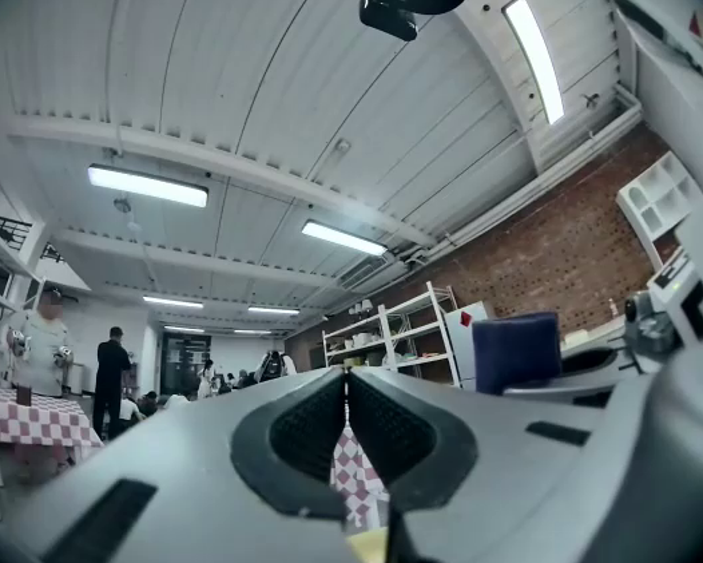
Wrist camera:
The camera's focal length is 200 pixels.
How far do you reckon point column 166, row 179 is from point column 400, row 159, in m? A rough figure will do.
=> 2.2 meters
What's the straight distance from point column 344, row 86 over to point column 418, row 248, in m? A rough figure will do.
=> 2.6 meters
Relative to the camera, is point column 418, row 248 farther off than point column 476, row 305? Yes or no?
=> yes
Which of these two is further from the camera: point column 423, row 330, point column 400, row 159?
=> point column 423, row 330
